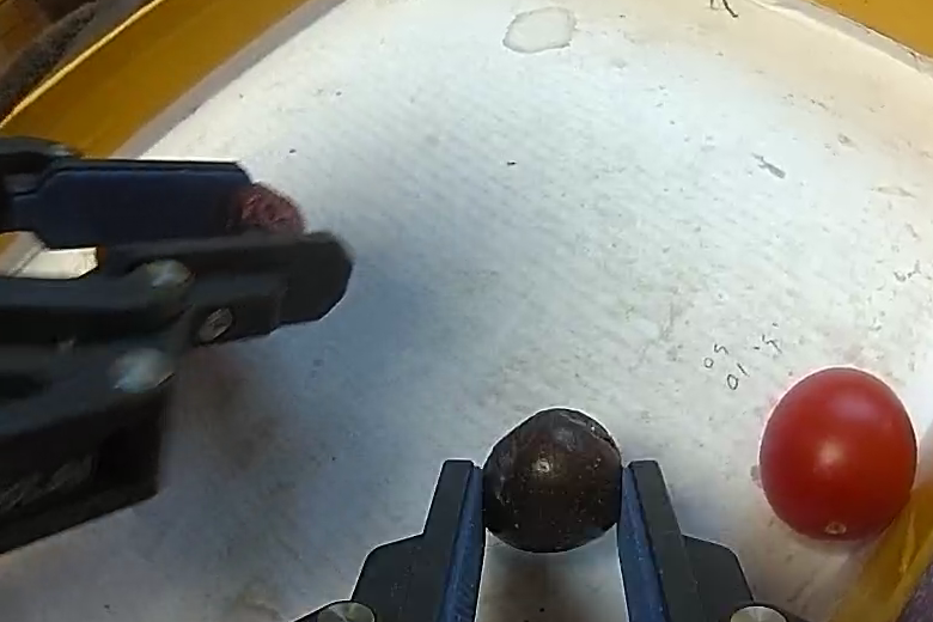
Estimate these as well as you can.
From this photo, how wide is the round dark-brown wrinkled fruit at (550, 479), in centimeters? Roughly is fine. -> 2
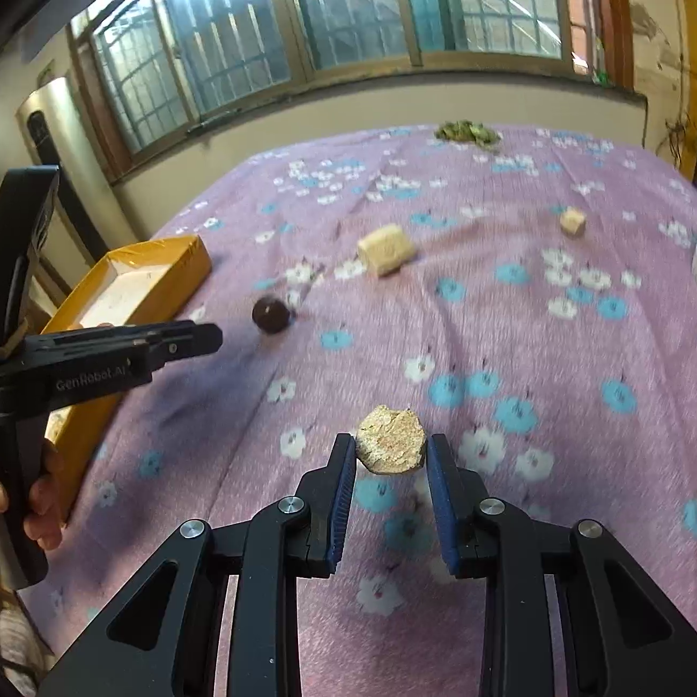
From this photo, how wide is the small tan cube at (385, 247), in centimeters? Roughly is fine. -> 4
